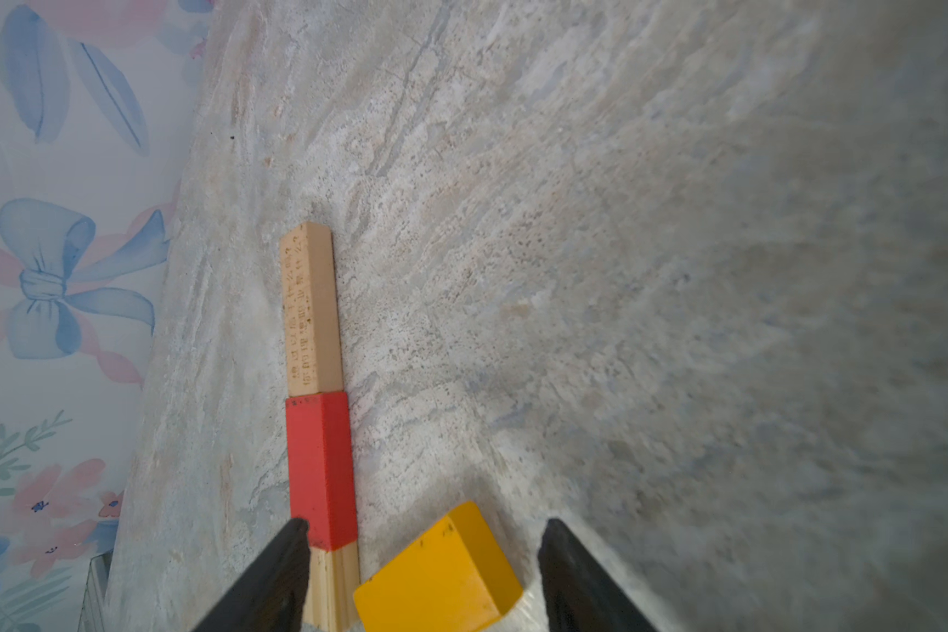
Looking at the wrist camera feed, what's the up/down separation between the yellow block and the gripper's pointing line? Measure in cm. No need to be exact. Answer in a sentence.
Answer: Move 3 cm down.
